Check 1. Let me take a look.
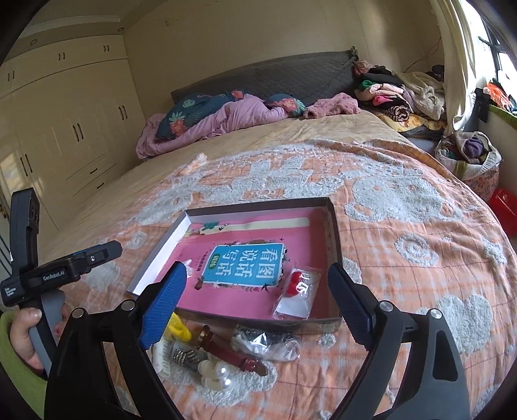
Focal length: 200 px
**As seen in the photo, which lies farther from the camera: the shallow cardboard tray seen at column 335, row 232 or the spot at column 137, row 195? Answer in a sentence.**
The spot at column 137, row 195 is farther.

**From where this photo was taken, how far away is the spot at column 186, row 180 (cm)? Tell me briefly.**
69.3 cm.

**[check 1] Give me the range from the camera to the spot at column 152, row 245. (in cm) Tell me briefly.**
Around 40.0 cm.

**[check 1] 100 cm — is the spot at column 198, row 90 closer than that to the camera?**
No

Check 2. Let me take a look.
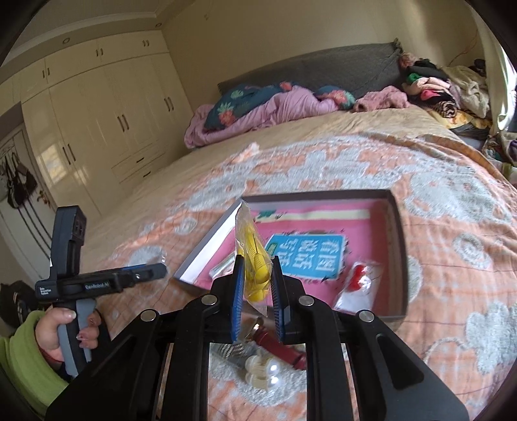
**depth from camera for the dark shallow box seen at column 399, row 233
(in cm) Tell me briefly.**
Depth: 20.7 cm.

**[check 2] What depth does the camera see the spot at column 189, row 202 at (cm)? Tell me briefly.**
About 60.8 cm.

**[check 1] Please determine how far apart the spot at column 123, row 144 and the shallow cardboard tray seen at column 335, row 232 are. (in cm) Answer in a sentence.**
It comes to 279.8 cm.

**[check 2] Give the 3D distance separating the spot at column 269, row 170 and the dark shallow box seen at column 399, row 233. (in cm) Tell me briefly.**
~45.1 cm

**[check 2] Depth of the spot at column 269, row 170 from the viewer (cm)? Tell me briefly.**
Maybe 60.6 cm.

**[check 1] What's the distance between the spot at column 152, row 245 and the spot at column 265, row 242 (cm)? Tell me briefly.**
Just about 26.1 cm.

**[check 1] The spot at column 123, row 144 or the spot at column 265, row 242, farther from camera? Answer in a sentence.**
The spot at column 123, row 144 is the farther one.

